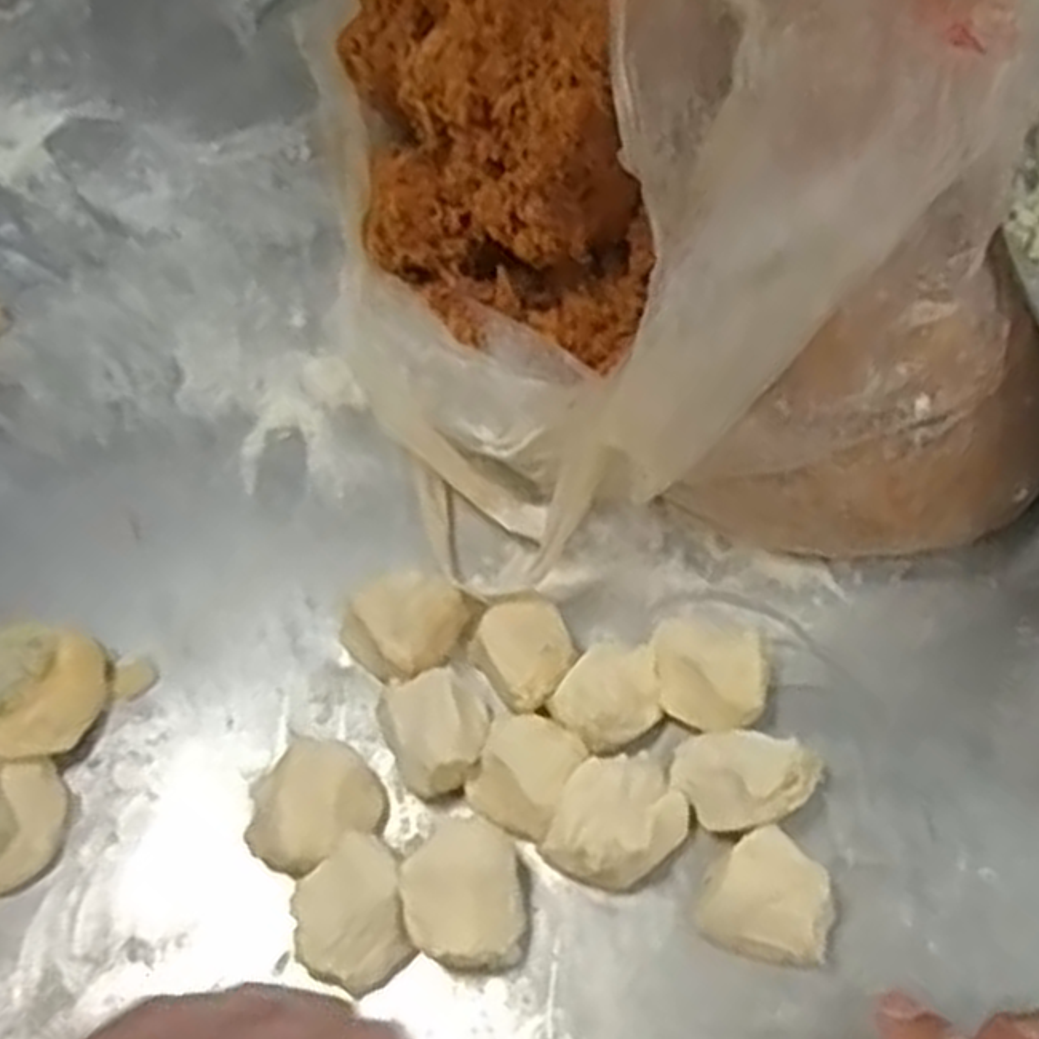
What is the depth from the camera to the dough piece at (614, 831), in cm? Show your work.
Opposite edges: (547, 827), (689, 827)
Physical span across the line of sight ≈ 5.1 cm
Apparent span = 689 − 547 = 142 px
Focal length ≈ 1260 px
Depth = focal length × physical span / apparent span = 1260 × 5.1 / 142 = 45.3 cm
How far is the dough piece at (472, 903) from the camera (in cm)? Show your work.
Opposite edges: (465, 815), (466, 974)
Physical span across the line of sight ≈ 5.5 cm
Apparent span = √((466 − 465)² + (974 − 815)²) = 159 px
Depth = focal length × physical span / apparent span = 1260 × 5.5 / 159 = 43.6 cm
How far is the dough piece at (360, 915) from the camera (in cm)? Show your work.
Opposite edges: (353, 832), (354, 998)
Physical span across the line of sight ≈ 5.8 cm
Apparent span = √((354 − 353)² + (998 − 832)²) = 166 px
Depth = focal length × physical span / apparent span = 1260 × 5.8 / 166 = 44.0 cm
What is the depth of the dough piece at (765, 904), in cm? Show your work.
Opposite edges: (695, 911), (836, 911)
Physical span across the line of sight ≈ 4.9 cm
Apparent span = 836 − 695 = 141 px
Depth = focal length × physical span / apparent span = 1260 × 4.9 / 141 = 43.8 cm
